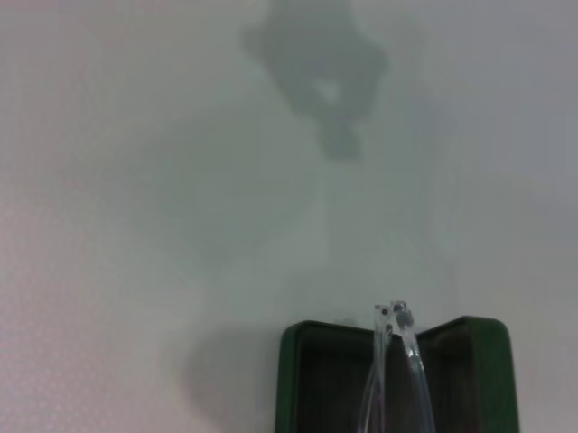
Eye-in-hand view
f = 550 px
Q1. Tell me how far into the scene pixel (x=219, y=402) sits, measured from the camera.
A1. Approximately 0.238m.

Q2. Which of these is closer to the viewer: pixel (x=515, y=216) or pixel (x=87, y=44)?
A2. Pixel (x=87, y=44).

Q3. camera to pixel (x=94, y=85) distance pls
A3. Approximately 0.264m.

Q4. How far back from pixel (x=99, y=234) is pixel (x=433, y=86) along the optical axis?
A4. Approximately 0.148m.

Q5. is pixel (x=438, y=360) further away than 0.3m from cam
Write 1 for yes and 0 for no.
A5. 0

Q6. Length of the straight line joining pixel (x=219, y=402) and pixel (x=433, y=86)?
A6. Approximately 0.264m.

Q7. Could you work out the distance between pixel (x=515, y=216) and pixel (x=87, y=44)?
A7. Approximately 0.281m.

